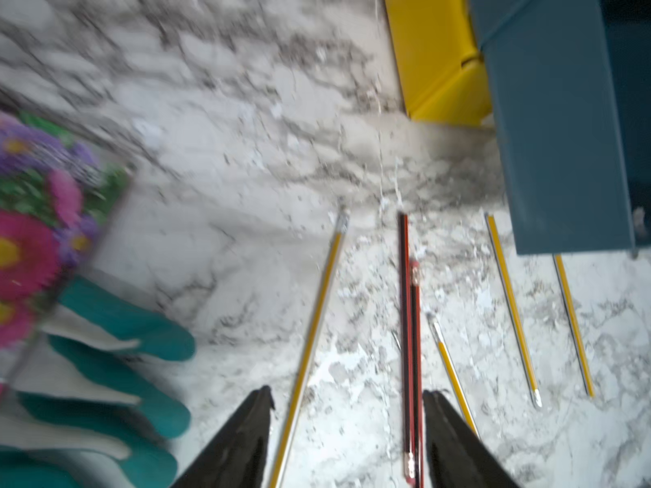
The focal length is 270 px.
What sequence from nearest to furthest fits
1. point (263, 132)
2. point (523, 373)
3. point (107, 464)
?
1. point (107, 464)
2. point (263, 132)
3. point (523, 373)

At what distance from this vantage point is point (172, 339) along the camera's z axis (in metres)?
0.144

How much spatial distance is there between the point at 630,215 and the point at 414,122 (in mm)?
172

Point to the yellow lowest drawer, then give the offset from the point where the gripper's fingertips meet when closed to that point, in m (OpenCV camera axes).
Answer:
(437,63), offset (0.079, -0.181, 0.111)

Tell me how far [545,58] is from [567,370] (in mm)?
296

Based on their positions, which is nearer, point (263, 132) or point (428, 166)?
point (263, 132)

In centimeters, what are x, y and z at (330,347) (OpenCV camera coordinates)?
(0.5, 6.7, 18.8)

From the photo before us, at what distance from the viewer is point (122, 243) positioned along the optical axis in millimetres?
155

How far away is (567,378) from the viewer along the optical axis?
0.901 ft

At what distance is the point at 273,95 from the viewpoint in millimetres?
203

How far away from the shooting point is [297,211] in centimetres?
19.5

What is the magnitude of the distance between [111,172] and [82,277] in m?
0.051

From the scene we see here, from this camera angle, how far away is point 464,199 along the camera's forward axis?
10.27 inches

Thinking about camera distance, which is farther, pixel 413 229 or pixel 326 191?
pixel 413 229

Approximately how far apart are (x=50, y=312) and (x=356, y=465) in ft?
0.614

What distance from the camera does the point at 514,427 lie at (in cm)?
23.6

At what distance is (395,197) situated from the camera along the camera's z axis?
0.229m

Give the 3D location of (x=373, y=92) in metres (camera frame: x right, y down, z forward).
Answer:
(0.043, -0.124, 0.239)
